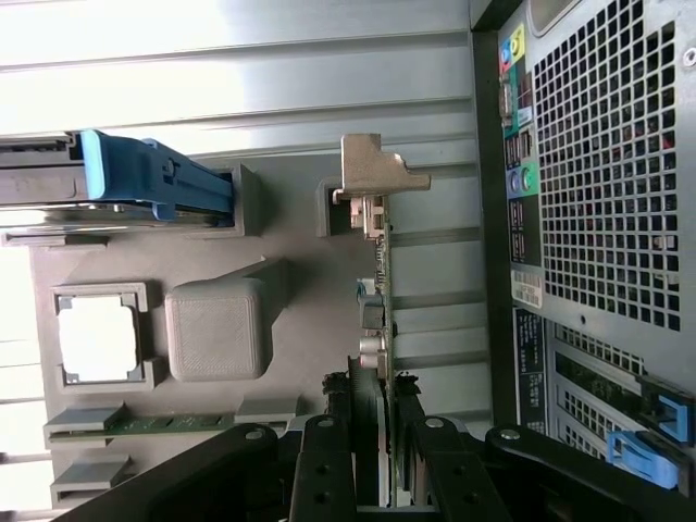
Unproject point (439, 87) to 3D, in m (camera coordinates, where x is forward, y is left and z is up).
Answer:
(0.260, -0.057, 0.109)

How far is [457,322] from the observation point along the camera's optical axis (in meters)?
0.273

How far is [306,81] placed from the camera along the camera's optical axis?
260mm

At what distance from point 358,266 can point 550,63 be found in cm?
14.5

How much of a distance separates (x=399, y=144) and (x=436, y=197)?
40mm

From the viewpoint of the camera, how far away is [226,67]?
0.848ft

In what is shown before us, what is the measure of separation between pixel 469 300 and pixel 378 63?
6.17 inches

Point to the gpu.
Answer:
[376, 326]

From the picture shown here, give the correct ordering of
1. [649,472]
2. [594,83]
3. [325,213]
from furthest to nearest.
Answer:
[325,213] → [594,83] → [649,472]

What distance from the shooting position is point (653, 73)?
0.430ft

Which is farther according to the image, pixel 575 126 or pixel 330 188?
pixel 330 188

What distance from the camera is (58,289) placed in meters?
0.248

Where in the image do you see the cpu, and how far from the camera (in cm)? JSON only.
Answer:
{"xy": [99, 337], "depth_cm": 24.8}

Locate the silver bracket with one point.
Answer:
(376, 175)

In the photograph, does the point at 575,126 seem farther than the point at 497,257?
No

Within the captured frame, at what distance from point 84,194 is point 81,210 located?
0.010 m

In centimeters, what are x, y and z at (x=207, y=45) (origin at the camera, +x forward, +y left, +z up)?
(25.7, 8.5, 13.4)

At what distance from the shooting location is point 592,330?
6.93 inches

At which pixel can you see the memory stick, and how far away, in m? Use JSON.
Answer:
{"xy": [163, 422], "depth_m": 0.258}

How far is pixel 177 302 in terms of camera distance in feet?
0.405

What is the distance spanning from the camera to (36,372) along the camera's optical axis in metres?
0.272
